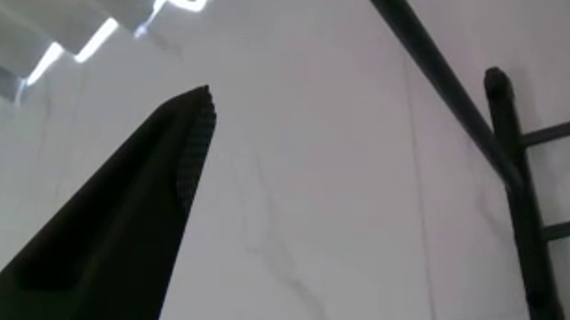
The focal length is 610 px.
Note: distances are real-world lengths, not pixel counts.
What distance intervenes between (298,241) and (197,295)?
0.657 ft

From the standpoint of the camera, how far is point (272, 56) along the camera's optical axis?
3.942 ft

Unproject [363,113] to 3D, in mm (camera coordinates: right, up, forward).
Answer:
(136, 80, 1026)

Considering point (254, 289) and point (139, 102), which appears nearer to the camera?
point (254, 289)

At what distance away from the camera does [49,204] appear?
1355mm

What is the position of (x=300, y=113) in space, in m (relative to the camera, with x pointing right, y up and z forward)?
(0.032, 0.085, 1.101)

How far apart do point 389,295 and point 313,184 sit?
0.241 m

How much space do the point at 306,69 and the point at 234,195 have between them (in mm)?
267

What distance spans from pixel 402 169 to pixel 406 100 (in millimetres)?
124

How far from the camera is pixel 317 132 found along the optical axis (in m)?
1.064

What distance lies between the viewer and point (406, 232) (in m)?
0.893

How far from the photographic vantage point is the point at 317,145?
105.2 cm

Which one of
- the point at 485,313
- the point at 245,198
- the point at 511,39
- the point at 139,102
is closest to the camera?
the point at 485,313

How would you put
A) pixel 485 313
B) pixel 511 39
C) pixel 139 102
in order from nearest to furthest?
pixel 485 313
pixel 511 39
pixel 139 102

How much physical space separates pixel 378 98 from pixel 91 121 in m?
0.694

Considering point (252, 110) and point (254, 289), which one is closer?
point (254, 289)

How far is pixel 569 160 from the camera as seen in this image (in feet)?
2.608

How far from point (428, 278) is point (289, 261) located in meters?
0.237

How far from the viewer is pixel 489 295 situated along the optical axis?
787 mm

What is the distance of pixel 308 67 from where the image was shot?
1.139 meters

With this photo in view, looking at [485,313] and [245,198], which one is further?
[245,198]

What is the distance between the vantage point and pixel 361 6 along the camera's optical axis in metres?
1.128

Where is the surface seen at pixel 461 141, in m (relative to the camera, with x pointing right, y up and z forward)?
(0.273, 0.028, 0.904)
